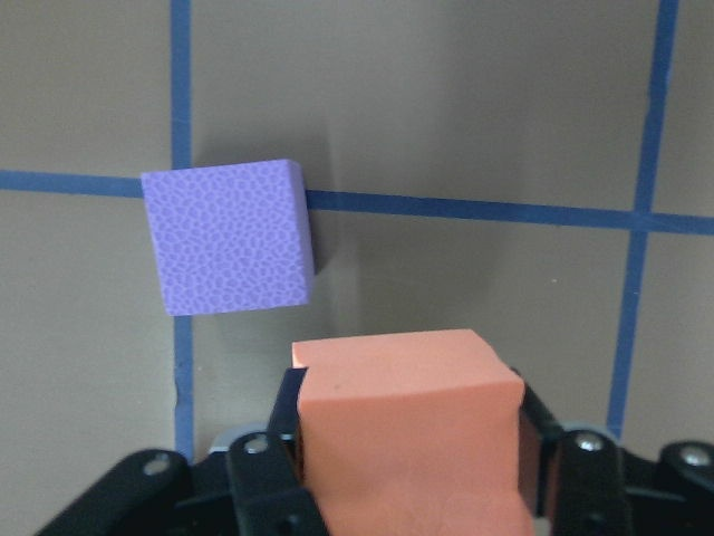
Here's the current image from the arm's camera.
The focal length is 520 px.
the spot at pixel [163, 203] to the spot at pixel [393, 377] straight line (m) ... 0.123
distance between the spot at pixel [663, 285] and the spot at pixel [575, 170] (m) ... 0.081
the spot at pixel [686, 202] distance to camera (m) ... 0.275
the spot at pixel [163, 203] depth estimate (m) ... 0.208
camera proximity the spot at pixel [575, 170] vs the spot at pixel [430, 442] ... spot at pixel [430, 442]
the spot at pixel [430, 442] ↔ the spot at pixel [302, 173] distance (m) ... 0.170
